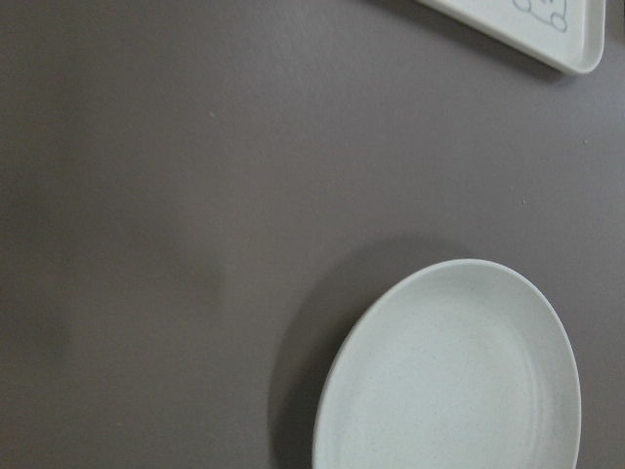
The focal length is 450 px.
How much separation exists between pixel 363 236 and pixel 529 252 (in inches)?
5.53

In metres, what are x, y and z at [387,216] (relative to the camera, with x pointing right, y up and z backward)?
(0.046, 0.013, -0.280)

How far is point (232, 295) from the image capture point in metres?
0.237

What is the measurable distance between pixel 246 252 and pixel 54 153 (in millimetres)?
100

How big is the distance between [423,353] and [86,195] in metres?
0.208

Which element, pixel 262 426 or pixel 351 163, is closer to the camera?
pixel 262 426

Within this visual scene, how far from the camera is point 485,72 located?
12.50 inches

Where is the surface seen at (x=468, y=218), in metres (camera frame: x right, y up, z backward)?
(0.105, 0.013, -0.307)

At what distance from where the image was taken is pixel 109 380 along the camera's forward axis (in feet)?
0.692

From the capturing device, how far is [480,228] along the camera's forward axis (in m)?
0.311

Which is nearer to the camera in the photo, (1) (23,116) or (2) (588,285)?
(1) (23,116)

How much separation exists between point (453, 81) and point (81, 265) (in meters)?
0.251

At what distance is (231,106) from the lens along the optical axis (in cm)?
24.0

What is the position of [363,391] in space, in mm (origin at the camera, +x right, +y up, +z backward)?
(29, -89, -262)

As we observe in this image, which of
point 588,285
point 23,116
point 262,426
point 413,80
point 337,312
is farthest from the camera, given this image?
point 588,285

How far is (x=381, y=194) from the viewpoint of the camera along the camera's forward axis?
0.278m

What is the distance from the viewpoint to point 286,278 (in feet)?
0.822

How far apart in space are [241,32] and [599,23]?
0.302m

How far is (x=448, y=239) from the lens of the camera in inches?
11.78

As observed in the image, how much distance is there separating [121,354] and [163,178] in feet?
0.283

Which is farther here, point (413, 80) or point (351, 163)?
point (413, 80)

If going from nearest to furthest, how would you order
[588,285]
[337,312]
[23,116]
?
[23,116], [337,312], [588,285]

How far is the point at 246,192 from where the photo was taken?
0.242 metres
